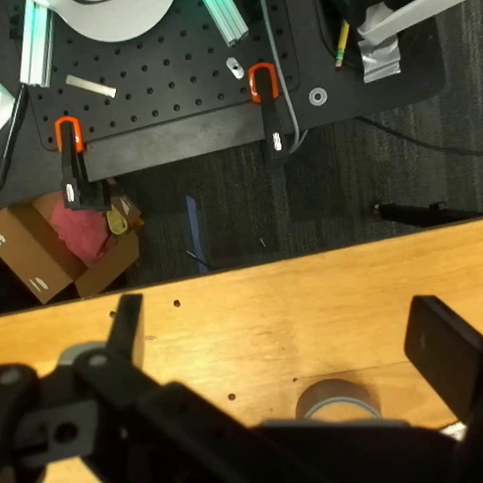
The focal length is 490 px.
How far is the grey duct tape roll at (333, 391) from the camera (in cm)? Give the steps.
True size ≈ 8.1 cm
Opposite edges: (298, 399), (373, 398)
Size in pixels = √((373 - 298)² + (399 - 398)²) = 75 px
Depth = focal length × true size / size in pixels = 490 × 8.1 / 75 = 52.9 cm
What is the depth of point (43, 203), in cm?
144.6
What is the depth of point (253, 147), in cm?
148.0
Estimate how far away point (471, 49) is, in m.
1.374
